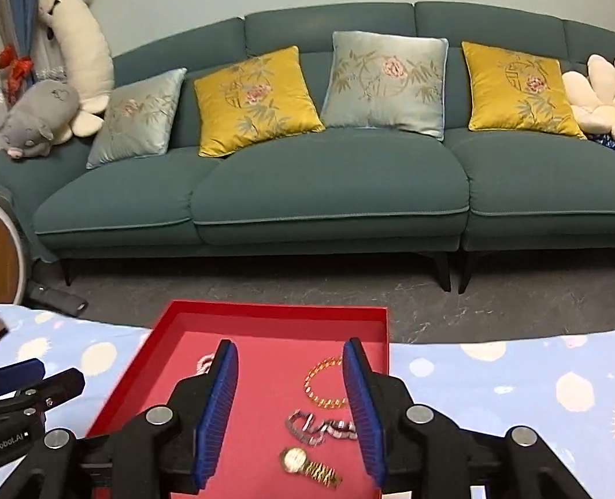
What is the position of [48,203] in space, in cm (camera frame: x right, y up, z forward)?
(-93.1, 17.3, 103.3)

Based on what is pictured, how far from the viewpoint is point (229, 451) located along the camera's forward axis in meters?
0.267

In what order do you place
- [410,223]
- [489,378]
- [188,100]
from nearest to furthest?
[489,378] < [410,223] < [188,100]

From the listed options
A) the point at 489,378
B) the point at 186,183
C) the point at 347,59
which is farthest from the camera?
the point at 347,59

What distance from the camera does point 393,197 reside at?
0.795 meters

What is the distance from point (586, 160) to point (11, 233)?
74.10 inches

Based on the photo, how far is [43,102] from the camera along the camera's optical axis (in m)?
1.013

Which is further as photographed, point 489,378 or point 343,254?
point 343,254

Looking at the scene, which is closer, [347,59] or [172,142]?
[347,59]

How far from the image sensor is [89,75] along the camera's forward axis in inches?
53.90

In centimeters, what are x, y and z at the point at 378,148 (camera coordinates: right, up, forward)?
(19.4, 27.3, 92.9)

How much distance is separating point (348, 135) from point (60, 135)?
1.121 meters

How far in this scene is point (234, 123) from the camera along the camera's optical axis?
1.113 metres

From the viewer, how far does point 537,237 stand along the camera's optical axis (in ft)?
2.540

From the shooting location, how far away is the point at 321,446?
26.6 cm

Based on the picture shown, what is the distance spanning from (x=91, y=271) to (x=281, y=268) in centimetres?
84.7

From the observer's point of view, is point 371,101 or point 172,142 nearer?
point 371,101

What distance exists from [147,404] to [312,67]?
4.094 feet

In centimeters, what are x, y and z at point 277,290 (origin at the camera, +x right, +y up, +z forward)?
(-9.1, -12.7, 109.3)

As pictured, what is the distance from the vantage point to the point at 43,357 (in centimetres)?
37.1

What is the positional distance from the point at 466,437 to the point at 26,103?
1551mm

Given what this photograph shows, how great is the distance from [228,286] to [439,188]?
0.716 metres

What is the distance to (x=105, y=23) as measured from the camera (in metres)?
1.367
